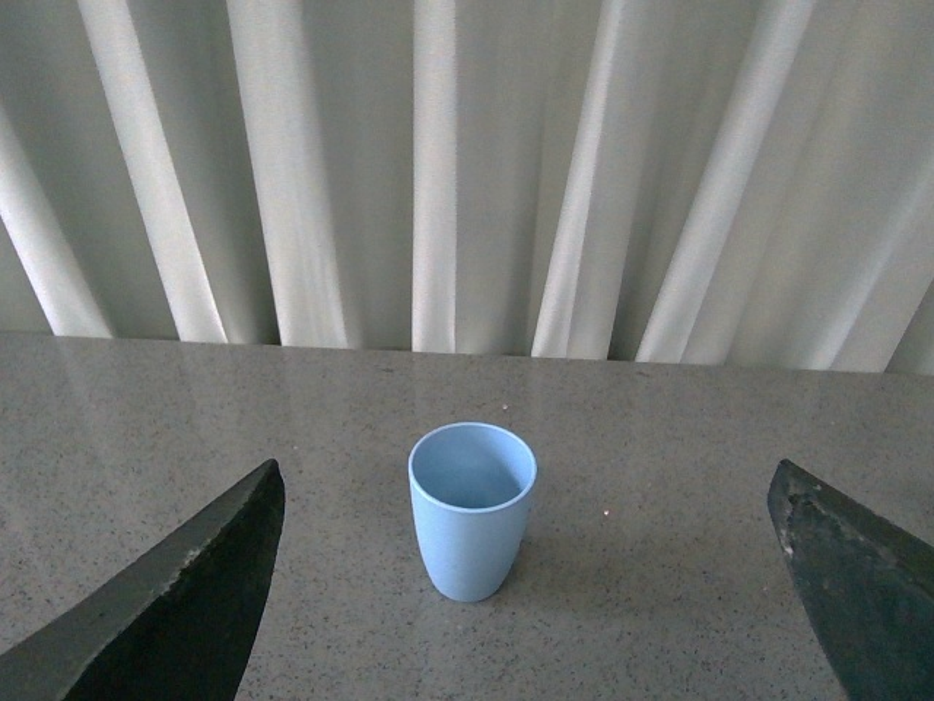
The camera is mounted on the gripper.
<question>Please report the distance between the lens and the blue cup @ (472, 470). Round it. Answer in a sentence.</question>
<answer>The image puts the blue cup @ (472, 470) at a depth of 0.40 metres.</answer>
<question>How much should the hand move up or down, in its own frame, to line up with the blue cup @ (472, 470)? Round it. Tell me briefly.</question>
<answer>The gripper should go 0.20 metres down.</answer>
